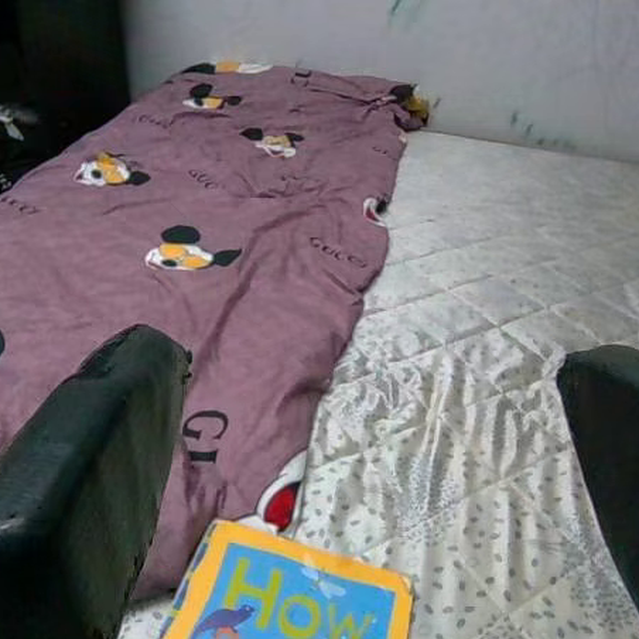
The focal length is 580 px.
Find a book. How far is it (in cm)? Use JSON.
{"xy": [287, 622], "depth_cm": 40.3}
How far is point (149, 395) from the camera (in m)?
0.081
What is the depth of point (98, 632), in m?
0.068
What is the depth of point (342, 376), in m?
0.636
